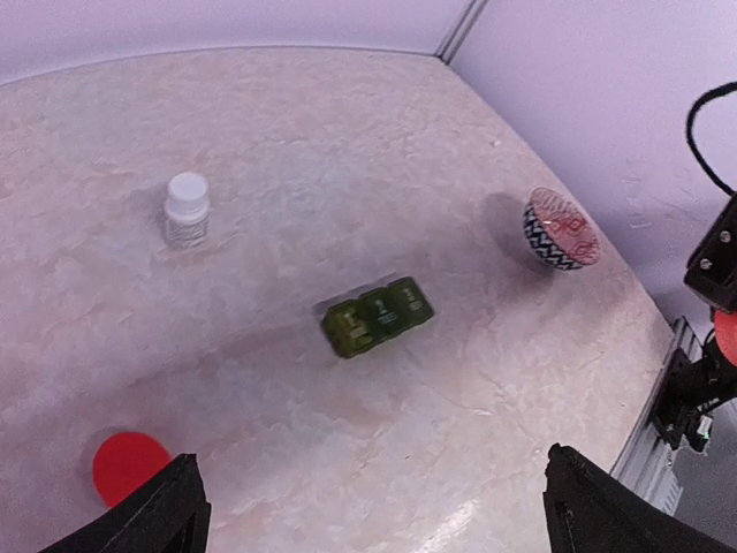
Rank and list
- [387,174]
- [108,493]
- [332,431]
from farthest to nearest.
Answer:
[387,174]
[332,431]
[108,493]

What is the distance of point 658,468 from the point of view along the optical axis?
1.211ft

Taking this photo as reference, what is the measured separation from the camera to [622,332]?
1.592ft

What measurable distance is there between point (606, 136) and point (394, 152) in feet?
1.439

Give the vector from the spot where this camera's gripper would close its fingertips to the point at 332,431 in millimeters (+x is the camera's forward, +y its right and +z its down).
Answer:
(177, -28, 57)

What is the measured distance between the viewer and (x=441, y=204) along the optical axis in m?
0.463

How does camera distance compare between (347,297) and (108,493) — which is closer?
(108,493)

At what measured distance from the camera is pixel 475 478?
28.9 centimetres

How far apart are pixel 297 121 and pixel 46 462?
418 millimetres

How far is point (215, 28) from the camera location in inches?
18.80

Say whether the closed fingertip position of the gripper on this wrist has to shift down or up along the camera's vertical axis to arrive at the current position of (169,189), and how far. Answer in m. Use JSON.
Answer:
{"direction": "up", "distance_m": 0.112}

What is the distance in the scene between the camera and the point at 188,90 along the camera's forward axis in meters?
0.409

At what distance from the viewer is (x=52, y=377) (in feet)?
0.679

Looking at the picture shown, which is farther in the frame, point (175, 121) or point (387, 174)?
point (387, 174)

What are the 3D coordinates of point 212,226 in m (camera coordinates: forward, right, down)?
(0.324, -0.132, -0.043)

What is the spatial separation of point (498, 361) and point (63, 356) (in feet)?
1.185

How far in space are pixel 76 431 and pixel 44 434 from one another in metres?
0.024

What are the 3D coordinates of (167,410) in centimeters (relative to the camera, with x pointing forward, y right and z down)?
(23.3, -13.2, 8.7)

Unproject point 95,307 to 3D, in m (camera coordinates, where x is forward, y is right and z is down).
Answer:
(0.246, -0.197, 0.021)

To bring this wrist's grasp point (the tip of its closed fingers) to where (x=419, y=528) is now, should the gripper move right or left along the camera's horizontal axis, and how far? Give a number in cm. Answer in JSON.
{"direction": "right", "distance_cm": 3.4}

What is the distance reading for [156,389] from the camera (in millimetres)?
237

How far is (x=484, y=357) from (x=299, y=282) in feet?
0.590

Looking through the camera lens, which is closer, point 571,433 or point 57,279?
point 57,279

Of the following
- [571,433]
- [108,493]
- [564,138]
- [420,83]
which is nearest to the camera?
[108,493]

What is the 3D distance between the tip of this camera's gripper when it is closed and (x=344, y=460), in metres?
0.185

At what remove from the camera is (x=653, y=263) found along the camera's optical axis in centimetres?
62.9

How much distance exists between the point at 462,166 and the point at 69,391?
509 millimetres
